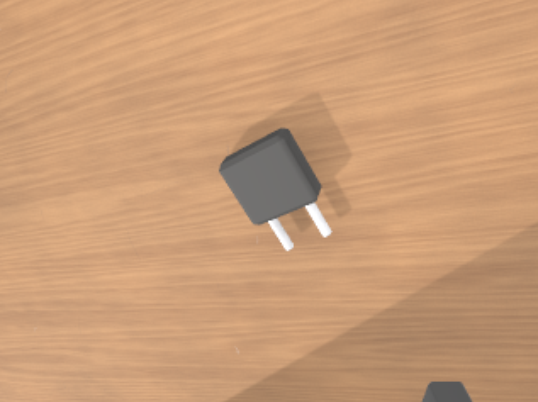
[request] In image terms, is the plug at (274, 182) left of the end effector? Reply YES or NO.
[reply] NO
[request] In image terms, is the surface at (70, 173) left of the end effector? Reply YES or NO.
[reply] YES
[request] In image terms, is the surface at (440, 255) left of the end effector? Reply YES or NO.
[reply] NO
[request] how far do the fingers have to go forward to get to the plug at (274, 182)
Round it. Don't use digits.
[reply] eleven centimetres
